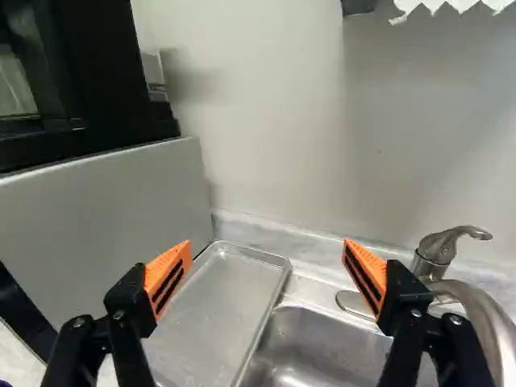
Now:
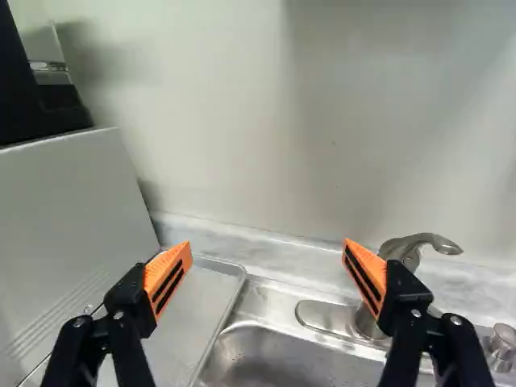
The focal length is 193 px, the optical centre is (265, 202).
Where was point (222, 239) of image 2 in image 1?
[268, 233]
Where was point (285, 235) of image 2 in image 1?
[325, 232]
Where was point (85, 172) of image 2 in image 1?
[175, 170]
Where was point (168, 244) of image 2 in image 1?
[219, 236]
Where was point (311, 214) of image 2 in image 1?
[352, 213]
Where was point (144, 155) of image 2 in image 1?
[208, 158]
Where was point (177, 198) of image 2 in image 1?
[231, 196]
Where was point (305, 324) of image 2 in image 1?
[345, 309]
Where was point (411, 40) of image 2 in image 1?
[450, 70]
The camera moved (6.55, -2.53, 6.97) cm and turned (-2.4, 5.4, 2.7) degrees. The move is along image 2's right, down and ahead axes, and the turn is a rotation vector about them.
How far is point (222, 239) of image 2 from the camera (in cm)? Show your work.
Match in image 1: (268, 233)
Lens distortion: small
Corrected for the turn = (268, 233) rotated by (2.4, -5.4, -2.7) degrees = (251, 225)
Disparity in x = 251 - 222 = 29 px
Pixels from centre = 251 - 265 = -14 px
Depth = (focal length × move right - pixels from centre × move ahead) / disparity = (193 × 6.55 - (-14) × 6.97) / 29 = (1264.15 - (-97.58)) / 29 = 1361.73 / 29 = 47.0 cm
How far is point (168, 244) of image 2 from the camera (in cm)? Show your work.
Match in image 1: (219, 236)
Lens distortion: small
Corrected for the turn = (219, 236) rotated by (2.4, -5.4, -2.7) degrees = (201, 231)
Disparity in x = 201 - 168 = 33 px
Pixels from centre = 201 - 265 = -64 px
Depth = (focal length × move right - pixels from centre × move ahead) / disparity = (193 × 6.55 - (-64) × 6.97) / 33 = (1264.15 - (-446.08)) / 33 = 1710.23 / 33 = 51.8 cm
